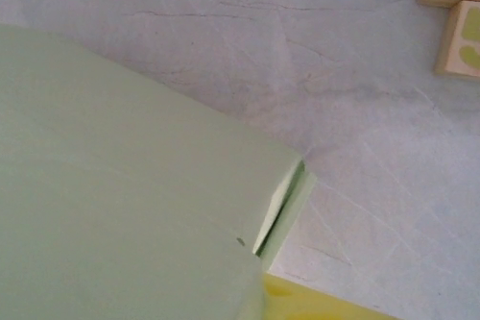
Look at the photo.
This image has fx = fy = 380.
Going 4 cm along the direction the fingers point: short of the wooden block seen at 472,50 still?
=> Yep.
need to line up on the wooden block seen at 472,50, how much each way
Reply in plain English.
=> The planar move that aligns the end effector with the wooden block seen at 472,50 is 11.5 cm to the right and 4.0 cm up.
